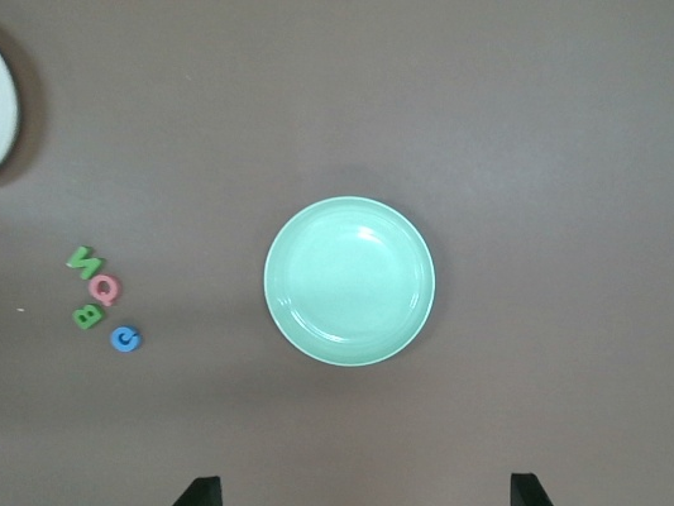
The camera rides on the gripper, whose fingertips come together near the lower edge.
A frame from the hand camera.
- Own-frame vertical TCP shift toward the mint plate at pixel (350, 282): up
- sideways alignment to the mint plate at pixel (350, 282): left 4.2 cm
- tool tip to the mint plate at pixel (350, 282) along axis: 43.4 cm
